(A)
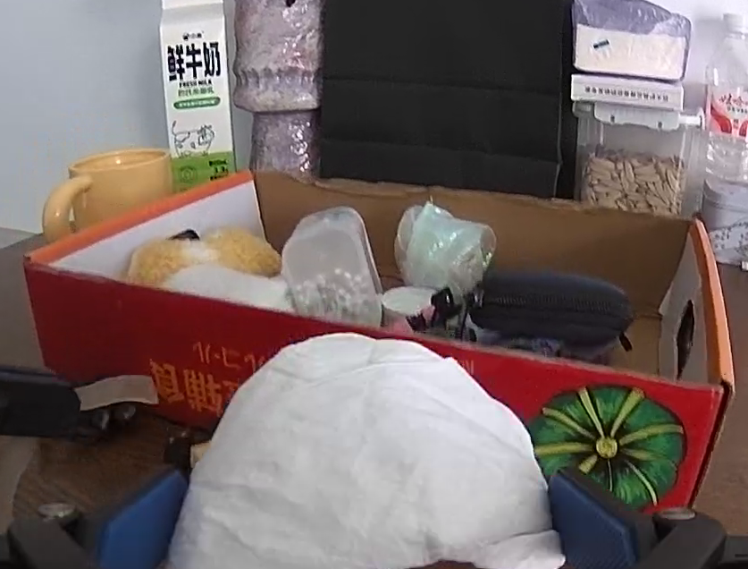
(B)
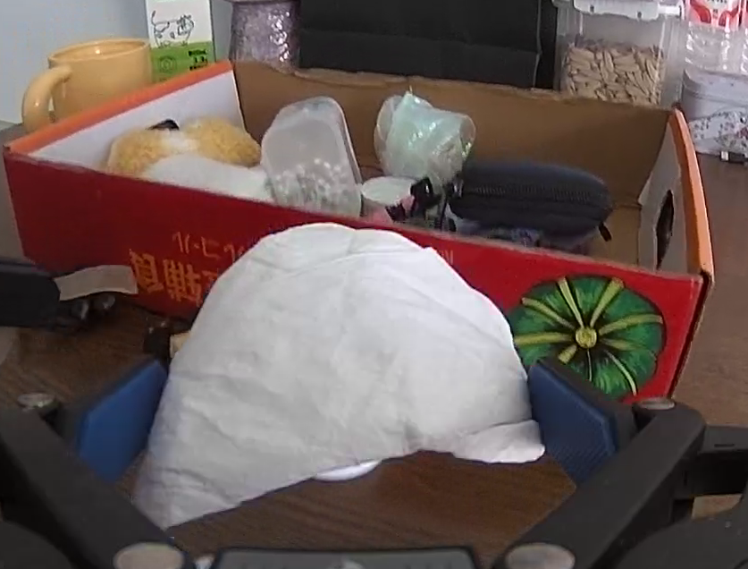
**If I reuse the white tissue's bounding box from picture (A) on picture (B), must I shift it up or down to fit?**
up

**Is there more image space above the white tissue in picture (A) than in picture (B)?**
yes

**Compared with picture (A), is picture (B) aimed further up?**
no

